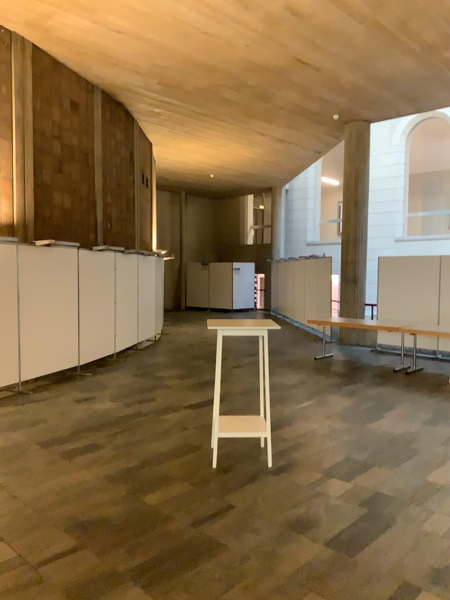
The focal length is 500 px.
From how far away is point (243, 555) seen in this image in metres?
2.85

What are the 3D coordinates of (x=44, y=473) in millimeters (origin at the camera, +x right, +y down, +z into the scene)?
(-1417, 1421, 3938)

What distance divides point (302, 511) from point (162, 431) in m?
1.89

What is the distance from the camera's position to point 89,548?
2.90 metres

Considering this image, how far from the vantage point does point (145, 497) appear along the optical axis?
3.57 meters

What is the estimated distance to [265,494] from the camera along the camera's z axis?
143 inches

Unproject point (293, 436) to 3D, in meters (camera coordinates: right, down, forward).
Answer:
(0.67, 1.38, 4.82)

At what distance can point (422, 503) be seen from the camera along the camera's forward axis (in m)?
3.50

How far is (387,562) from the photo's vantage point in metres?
2.81

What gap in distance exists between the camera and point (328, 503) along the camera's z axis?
3.49 m

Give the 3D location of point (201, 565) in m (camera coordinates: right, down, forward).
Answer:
(-0.12, 1.49, 2.75)

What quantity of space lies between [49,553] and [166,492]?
3.25ft

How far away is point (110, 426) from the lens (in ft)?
16.4

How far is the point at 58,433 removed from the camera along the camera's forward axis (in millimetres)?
4805
